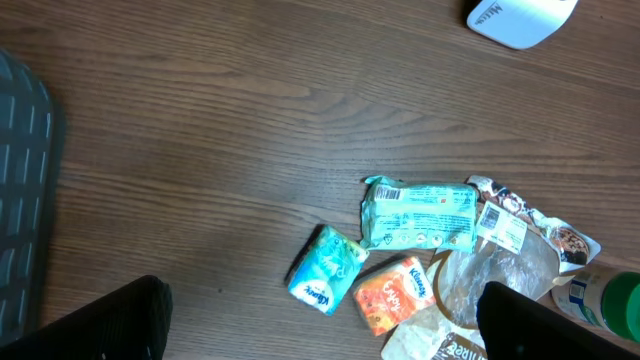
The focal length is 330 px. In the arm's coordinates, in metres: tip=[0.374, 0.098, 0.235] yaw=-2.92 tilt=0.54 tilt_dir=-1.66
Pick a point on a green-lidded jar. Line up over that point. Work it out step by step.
Green-lidded jar: at (598, 298)
Where the gripper would land: (277, 226)
Offset right in the image ≈ 0.324 m
Offset up in the image ≈ -0.071 m
Image right, in the arm's axes = (cos(yaw), sin(yaw)) = (cos(-2.92), sin(-2.92)) = (-0.976, -0.220)
Image up, in the arm's axes = (-sin(yaw), cos(yaw)) = (0.220, -0.976)
Move = offset right * image right + offset up * image up = 0.324 * (-0.976, -0.220) + (-0.071) * (0.220, -0.976) = (-0.332, -0.002) m
Target = tip + move = (0.374, 0.098) + (-0.332, -0.002) = (0.042, 0.096) m
Distance to move = sqrt((-0.332)^2 + (-0.002)^2) = 0.332 m
Lined up before the move (within 0.02 m)? 0.332 >= 0.02, so no
